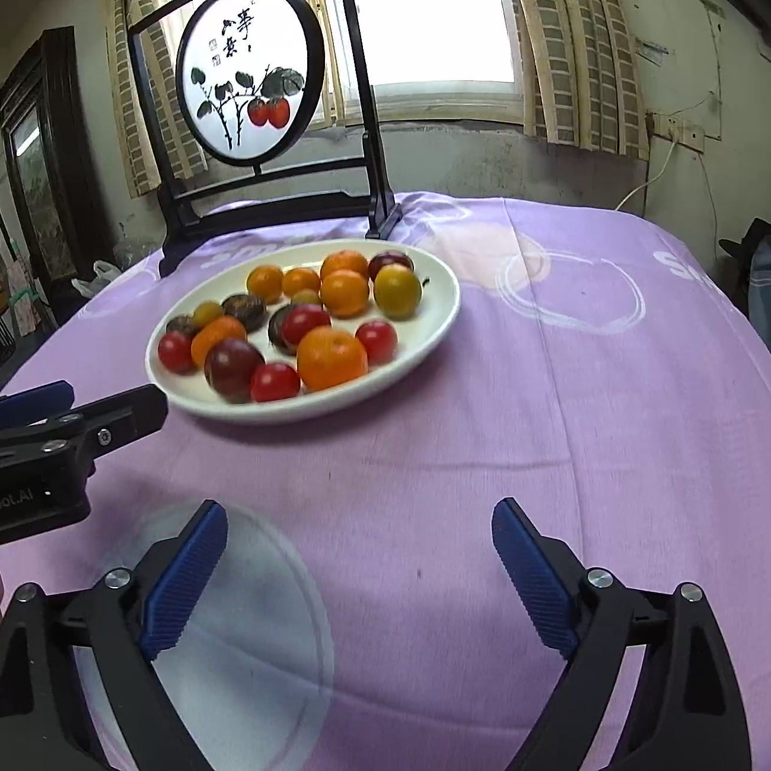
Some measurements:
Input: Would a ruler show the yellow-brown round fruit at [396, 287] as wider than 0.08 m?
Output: Nope
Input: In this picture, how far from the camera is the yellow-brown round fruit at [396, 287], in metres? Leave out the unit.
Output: 0.263
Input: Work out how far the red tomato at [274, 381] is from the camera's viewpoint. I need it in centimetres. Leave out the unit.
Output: 20.4
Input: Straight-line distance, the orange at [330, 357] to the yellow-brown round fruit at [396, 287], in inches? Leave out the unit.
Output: 3.6
